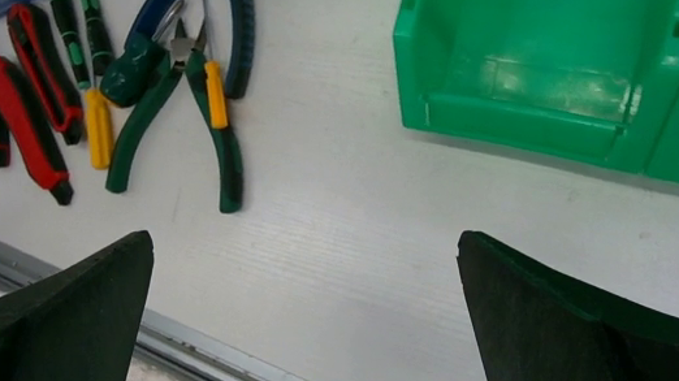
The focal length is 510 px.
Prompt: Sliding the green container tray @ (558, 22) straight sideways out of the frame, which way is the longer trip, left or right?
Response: left

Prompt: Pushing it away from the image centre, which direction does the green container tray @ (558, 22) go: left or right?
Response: right

